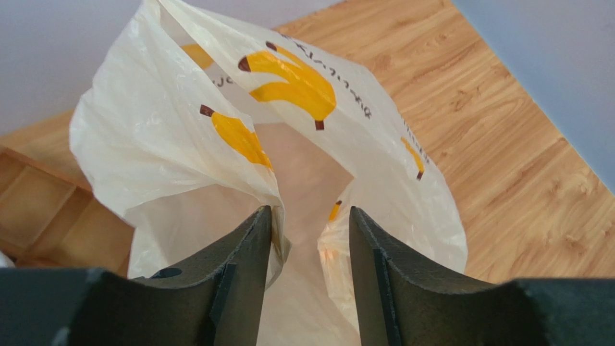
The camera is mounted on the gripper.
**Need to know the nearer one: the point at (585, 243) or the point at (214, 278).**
The point at (214, 278).

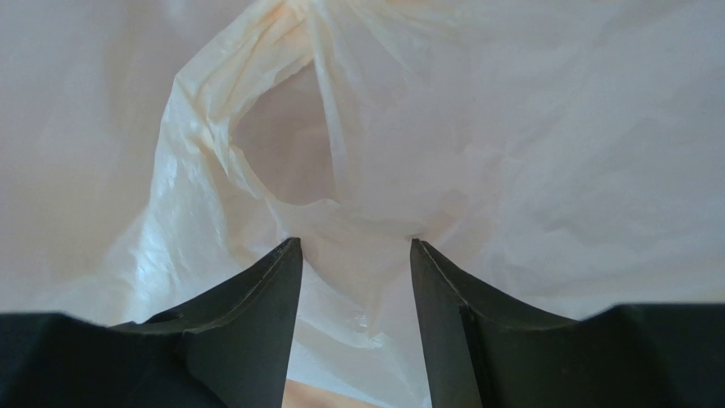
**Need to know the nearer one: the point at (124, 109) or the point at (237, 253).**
The point at (124, 109).

